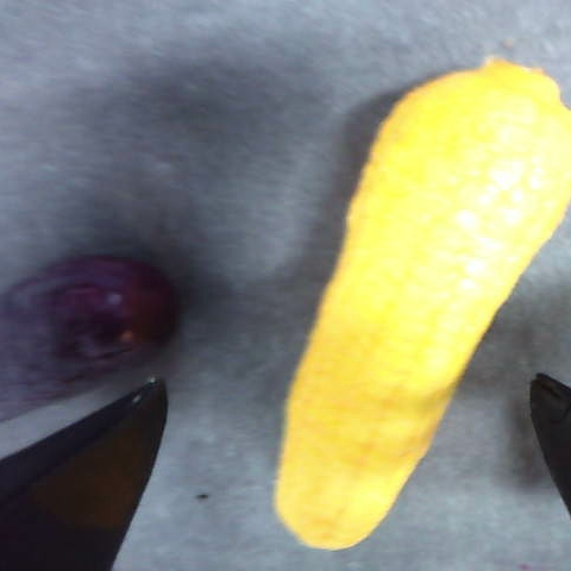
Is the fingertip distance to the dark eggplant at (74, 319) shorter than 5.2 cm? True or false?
false

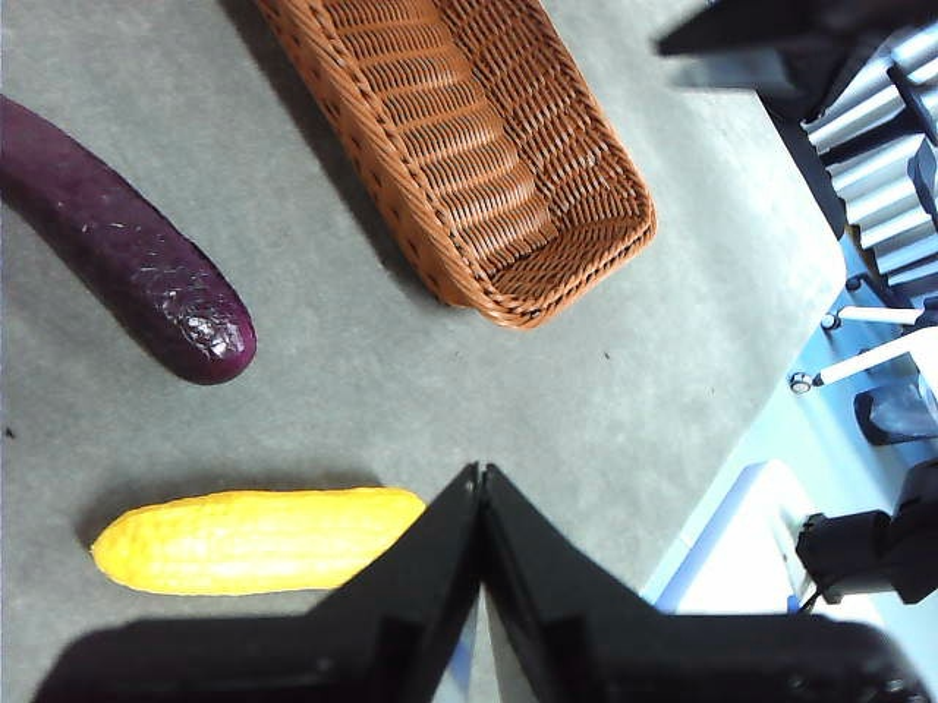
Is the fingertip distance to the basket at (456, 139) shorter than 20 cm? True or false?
false

